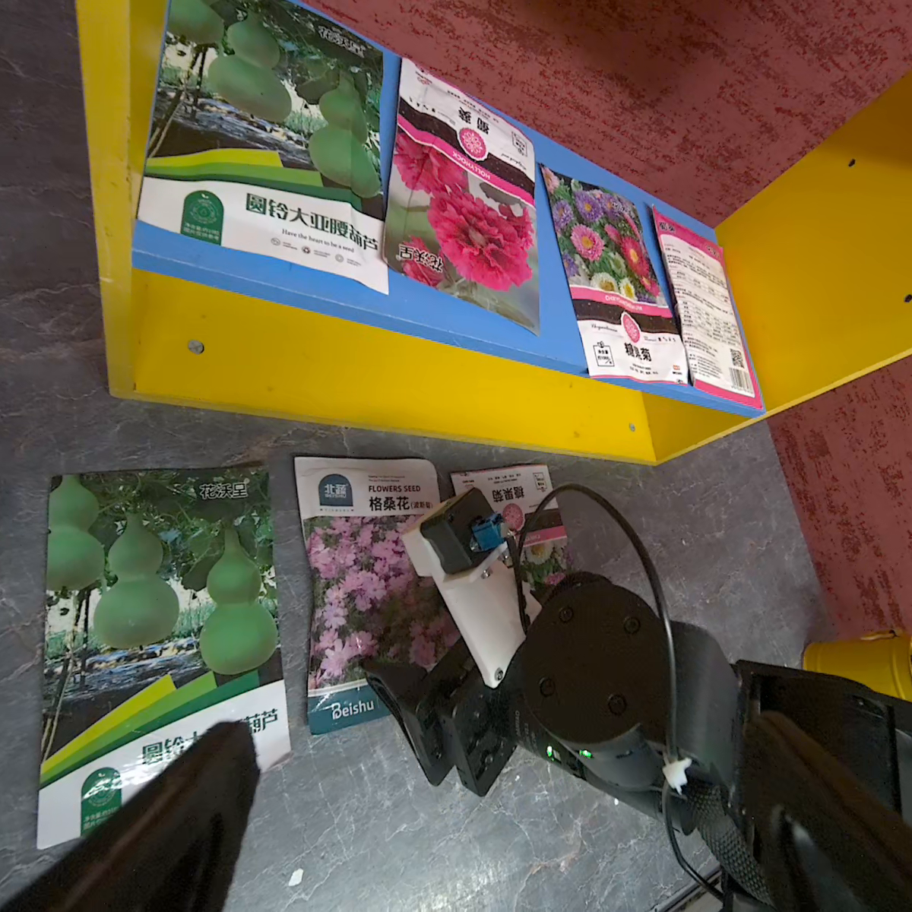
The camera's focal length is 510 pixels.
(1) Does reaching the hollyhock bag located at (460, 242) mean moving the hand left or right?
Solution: Left.
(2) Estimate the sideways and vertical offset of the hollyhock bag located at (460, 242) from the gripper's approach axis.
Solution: 0.023 m left, 0.054 m up.
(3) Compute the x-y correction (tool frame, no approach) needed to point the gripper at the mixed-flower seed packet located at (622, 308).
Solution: 0.096 m right, 0.002 m up.
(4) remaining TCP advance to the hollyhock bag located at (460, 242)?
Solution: 0.275 m.
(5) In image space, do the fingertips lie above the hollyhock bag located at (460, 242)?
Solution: No.
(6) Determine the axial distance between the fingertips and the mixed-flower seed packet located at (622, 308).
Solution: 0.337 m.
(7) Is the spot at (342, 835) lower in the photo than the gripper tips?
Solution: Yes.
